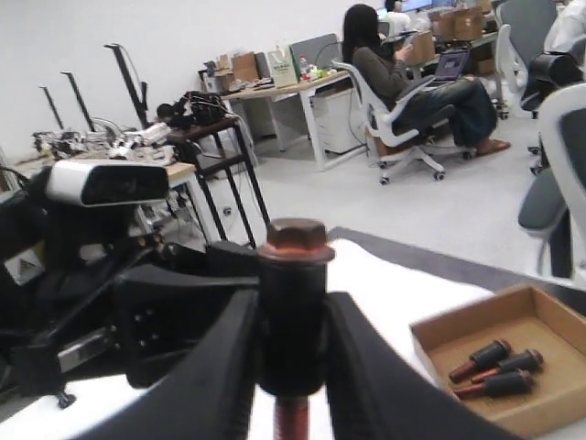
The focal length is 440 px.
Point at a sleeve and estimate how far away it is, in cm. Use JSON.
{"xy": [387, 82], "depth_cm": 304.5}
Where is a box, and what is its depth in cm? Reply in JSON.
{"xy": [244, 71], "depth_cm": 472.4}
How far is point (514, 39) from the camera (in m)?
2.527
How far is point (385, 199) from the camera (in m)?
3.049
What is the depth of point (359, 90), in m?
3.173
